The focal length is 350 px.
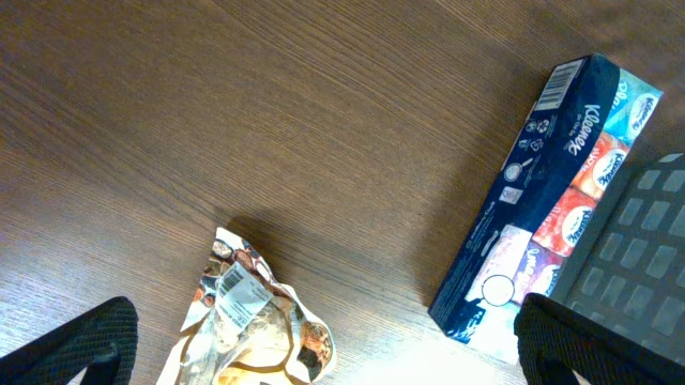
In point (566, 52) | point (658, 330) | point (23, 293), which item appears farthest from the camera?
point (566, 52)

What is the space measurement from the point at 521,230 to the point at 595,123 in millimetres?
105

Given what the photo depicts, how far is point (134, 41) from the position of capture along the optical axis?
0.909ft

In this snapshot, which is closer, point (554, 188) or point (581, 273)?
point (554, 188)

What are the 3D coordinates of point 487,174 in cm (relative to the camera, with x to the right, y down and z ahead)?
(14.0, -1.8, 33.8)

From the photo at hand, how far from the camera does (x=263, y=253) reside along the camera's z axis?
0.315 m

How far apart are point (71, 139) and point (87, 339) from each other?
0.912ft

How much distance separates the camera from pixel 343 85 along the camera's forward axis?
1.005ft

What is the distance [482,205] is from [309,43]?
222 millimetres

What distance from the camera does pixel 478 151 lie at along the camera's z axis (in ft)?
1.094

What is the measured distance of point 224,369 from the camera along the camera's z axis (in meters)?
0.272

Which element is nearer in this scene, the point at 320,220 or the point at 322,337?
the point at 322,337

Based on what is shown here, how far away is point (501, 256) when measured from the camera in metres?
0.288

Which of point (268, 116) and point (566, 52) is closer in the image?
point (268, 116)

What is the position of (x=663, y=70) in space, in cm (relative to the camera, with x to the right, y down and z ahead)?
(32.7, -12.7, 35.2)

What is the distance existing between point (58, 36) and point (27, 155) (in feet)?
0.320

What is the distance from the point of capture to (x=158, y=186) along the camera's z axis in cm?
29.4

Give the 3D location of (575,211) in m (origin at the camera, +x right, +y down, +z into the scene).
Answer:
(0.194, 0.015, 0.289)

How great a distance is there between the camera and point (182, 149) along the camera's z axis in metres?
0.293

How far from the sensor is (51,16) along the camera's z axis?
10.49 inches

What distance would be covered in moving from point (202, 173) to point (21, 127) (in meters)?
0.141

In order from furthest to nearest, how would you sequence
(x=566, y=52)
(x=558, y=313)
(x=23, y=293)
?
(x=566, y=52) → (x=23, y=293) → (x=558, y=313)

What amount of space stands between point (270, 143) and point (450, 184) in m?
0.172
